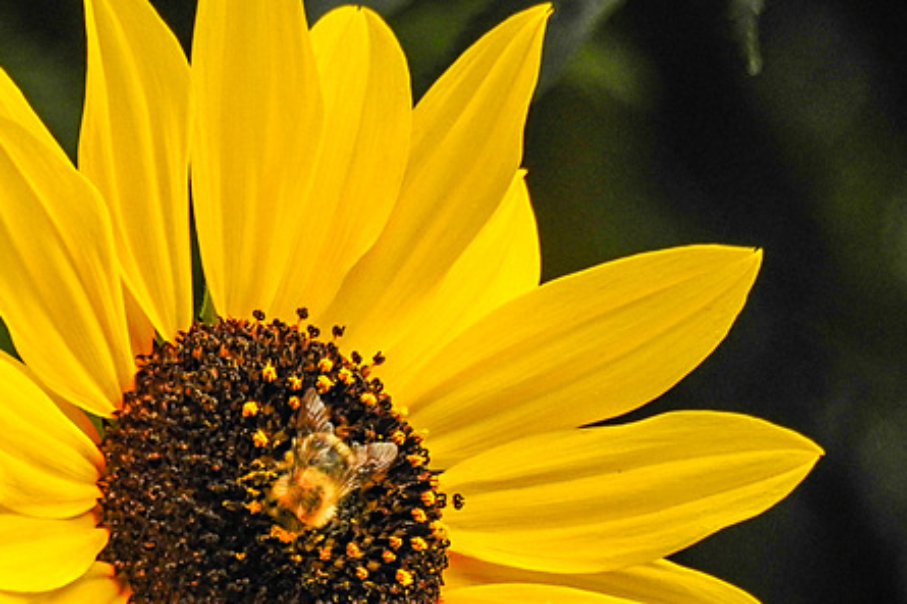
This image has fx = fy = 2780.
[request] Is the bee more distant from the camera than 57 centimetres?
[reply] no
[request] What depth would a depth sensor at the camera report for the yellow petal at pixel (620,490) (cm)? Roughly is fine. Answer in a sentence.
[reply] Seen from the camera, the yellow petal at pixel (620,490) lies at a depth of 35 centimetres.
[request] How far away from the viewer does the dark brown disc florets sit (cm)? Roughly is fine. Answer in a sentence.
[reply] Looking through the camera, the dark brown disc florets are about 33 centimetres away.
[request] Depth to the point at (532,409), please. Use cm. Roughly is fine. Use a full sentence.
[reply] The camera's distance to the point at (532,409) comes out to 36 centimetres.
